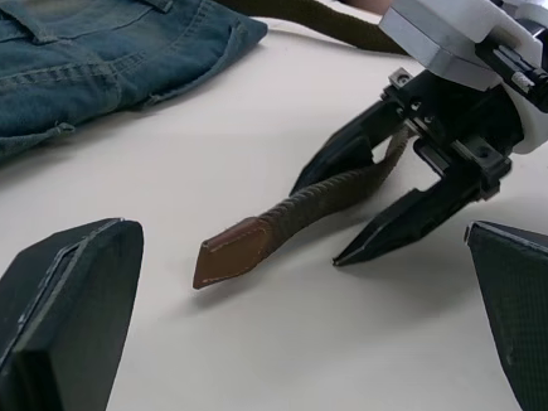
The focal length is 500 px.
In this picture, how far from the camera is the surface at (368, 134)?
(A) 0.053 meters (B) 0.115 meters (C) 0.249 meters (D) 0.539 meters
(C)
If you measured from the camera, how much farther would the surface at (115, 143) be than the surface at (119, 280)?
(A) 0.326 meters (B) 0.191 meters
(B)
Could you check which is nearer to the camera, the surface at (169, 8) or the surface at (93, 241)?
(A) the surface at (93, 241) (B) the surface at (169, 8)
(A)
Which has the lower depth value, the surface at (408, 377) or the surface at (449, 188)?
(A) the surface at (408, 377) (B) the surface at (449, 188)
(A)
